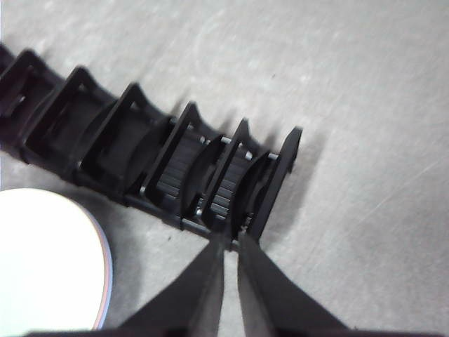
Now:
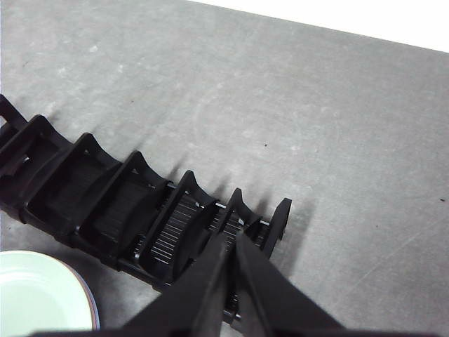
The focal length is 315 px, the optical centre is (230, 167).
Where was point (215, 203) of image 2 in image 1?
[221, 137]
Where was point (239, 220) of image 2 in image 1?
[247, 154]
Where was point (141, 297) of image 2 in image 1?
[151, 231]
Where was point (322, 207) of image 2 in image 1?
[334, 139]
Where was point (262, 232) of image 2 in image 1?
[270, 165]
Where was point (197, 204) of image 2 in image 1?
[202, 138]
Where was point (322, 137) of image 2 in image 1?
[335, 64]
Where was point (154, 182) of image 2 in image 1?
[156, 118]
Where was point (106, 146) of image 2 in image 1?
[104, 82]
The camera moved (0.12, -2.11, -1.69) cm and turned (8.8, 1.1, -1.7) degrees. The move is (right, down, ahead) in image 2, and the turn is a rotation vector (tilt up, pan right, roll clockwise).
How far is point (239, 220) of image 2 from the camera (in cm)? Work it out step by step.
Same point in image 1: (247, 154)
Lens distortion: small
With the camera's turn undone = (247, 154) rotated by (-8.8, -1.1, 1.7) degrees = (241, 203)
Shift in y = 203 − 220 = -17 px
Pixels from centre = 203 − 167 = 36 px
Depth = (focal length × move down − pixels from centre × move ahead) ÷ shift = (315 × (-2.11) − 36 × (-1.69)) ÷ (-17) = (-664.65 − (-60.84)) ÷ (-17) = -603.81 ÷ (-17) = 35.5 cm
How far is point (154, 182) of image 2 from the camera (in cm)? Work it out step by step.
Same point in image 1: (156, 118)
Lens distortion: small
With the camera's turn undone = (156, 118) rotated by (-8.8, -1.1, 1.7) degrees = (151, 164)
Shift in y = 164 − 182 = -18 px
Pixels from centre = 164 − 167 = -3 px
Depth = (focal length × move down − pixels from centre × move ahead) ÷ shift = (315 × (-2.11) − (-3) × (-1.69)) ÷ (-18) = (-664.65 − 5.07) ÷ (-18) = -669.72 ÷ (-18) = 37.2 cm
